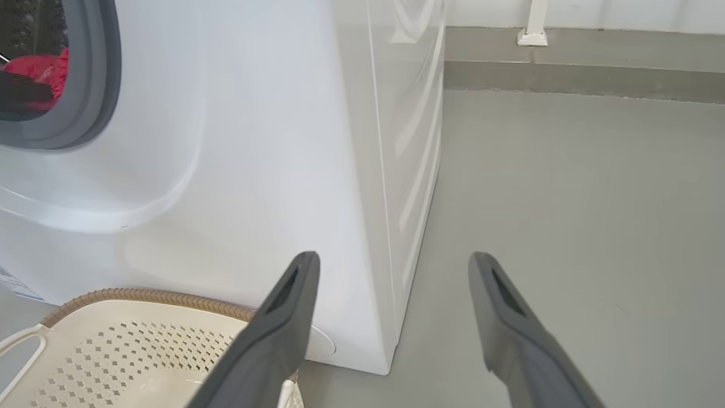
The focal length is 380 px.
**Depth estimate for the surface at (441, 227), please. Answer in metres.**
0.583 metres.

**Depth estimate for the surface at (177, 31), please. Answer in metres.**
0.198 metres.

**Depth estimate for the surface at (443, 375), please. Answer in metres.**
0.426 metres.

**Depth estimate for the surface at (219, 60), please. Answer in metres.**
0.183 metres.

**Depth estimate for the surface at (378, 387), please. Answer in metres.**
0.425 metres.

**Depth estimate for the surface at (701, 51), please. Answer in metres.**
0.773 metres.

